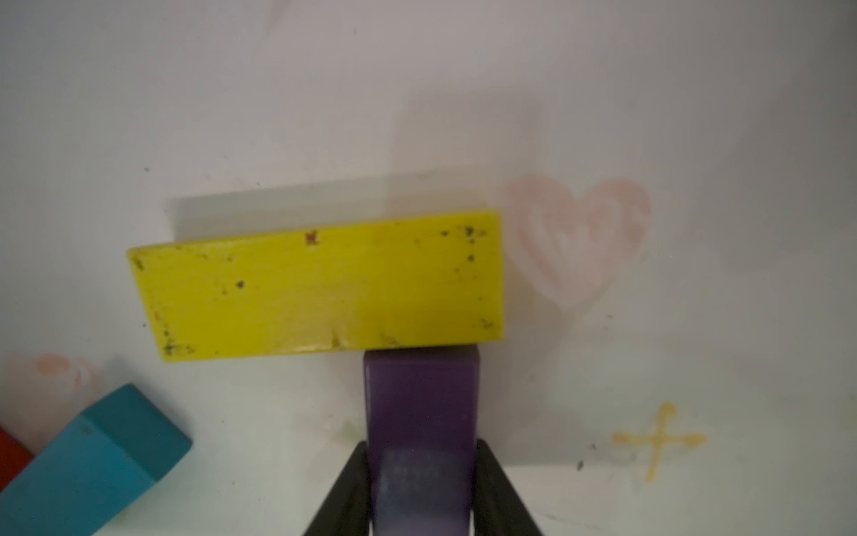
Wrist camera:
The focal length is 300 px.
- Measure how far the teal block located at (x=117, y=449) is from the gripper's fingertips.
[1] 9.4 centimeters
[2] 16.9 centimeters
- 1
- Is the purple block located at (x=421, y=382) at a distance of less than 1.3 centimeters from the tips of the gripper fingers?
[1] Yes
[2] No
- 2
